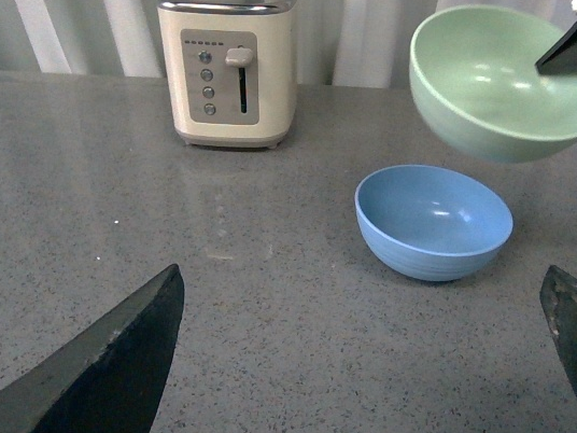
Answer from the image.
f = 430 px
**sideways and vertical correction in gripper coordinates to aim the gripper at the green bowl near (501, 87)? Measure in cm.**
right 15.2 cm and down 4.0 cm

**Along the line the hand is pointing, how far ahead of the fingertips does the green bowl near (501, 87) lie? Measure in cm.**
29.2 cm

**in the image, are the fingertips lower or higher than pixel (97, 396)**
higher

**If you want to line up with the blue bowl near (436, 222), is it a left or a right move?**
right

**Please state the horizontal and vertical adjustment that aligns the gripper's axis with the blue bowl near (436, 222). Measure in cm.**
right 10.6 cm and down 16.5 cm

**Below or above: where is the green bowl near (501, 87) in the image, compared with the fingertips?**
above

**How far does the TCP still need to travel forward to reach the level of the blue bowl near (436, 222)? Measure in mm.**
267 mm

